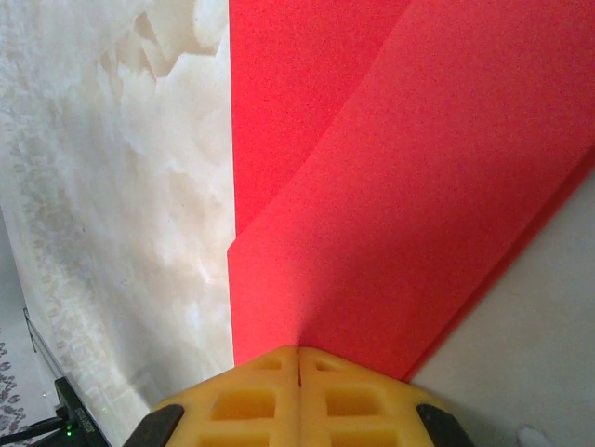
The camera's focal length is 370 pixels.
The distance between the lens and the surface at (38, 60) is 20.5 centimetres.
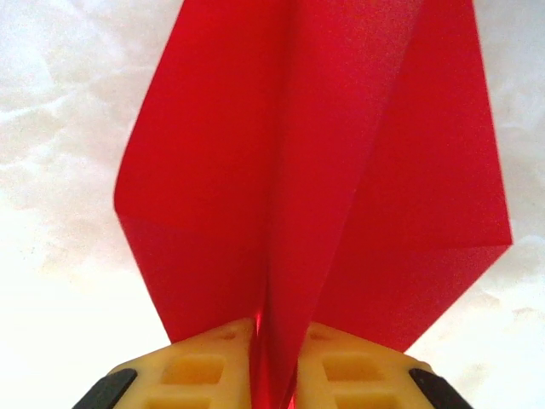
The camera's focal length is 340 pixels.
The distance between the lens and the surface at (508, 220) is 10.3 centimetres.
